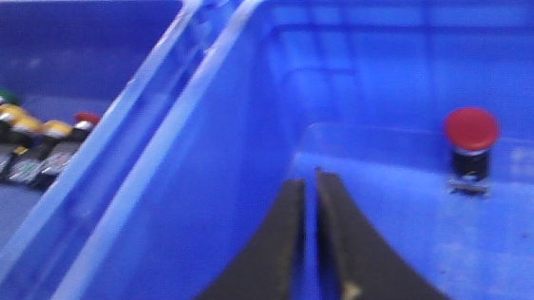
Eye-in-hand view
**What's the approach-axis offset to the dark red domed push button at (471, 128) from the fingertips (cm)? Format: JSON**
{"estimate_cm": 21.5}

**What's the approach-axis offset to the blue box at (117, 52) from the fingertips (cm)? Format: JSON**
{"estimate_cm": 38.7}

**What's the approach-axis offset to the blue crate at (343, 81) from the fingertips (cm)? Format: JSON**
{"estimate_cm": 30.3}

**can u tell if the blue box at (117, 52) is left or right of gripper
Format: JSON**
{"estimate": "left"}

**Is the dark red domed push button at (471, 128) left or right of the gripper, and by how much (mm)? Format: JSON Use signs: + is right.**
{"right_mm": 121}

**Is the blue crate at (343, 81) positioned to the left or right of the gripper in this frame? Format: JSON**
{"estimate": "right"}

